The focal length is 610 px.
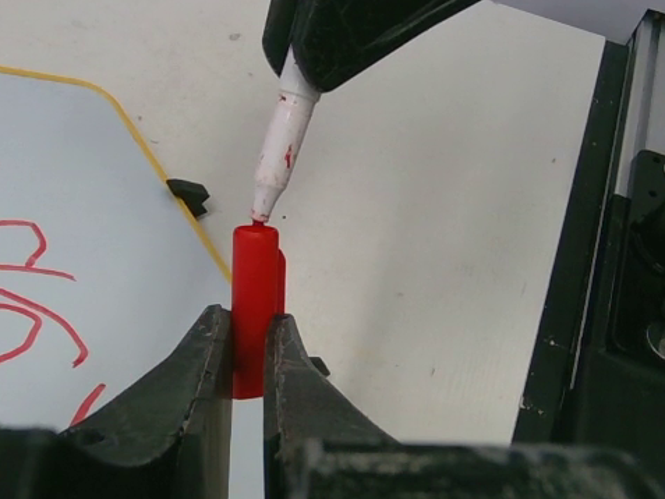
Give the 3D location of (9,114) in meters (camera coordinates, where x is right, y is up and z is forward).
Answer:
(-0.201, 0.084, 0.357)

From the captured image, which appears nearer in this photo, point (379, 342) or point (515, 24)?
point (379, 342)

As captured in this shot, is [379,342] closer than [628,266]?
Yes

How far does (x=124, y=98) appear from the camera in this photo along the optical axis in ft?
1.604

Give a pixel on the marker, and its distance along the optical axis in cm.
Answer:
[285,151], 13.6 cm

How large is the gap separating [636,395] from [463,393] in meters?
0.112

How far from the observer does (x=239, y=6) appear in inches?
22.71

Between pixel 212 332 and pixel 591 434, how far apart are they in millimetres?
333

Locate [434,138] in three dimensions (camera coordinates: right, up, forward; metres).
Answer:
(0.083, 0.091, 0.510)

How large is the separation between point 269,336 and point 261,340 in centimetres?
1.8

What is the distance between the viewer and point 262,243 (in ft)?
0.458

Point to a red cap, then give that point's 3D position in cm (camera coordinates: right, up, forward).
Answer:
[255,283], at (-1.8, -0.8, 14.0)

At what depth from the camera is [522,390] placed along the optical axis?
15.49 inches

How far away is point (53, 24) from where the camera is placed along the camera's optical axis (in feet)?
1.738

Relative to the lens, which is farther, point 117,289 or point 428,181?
point 428,181

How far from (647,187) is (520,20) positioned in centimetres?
22.5

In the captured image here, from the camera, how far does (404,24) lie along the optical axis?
0.423 ft

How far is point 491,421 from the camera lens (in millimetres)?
379

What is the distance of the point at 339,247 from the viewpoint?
435mm
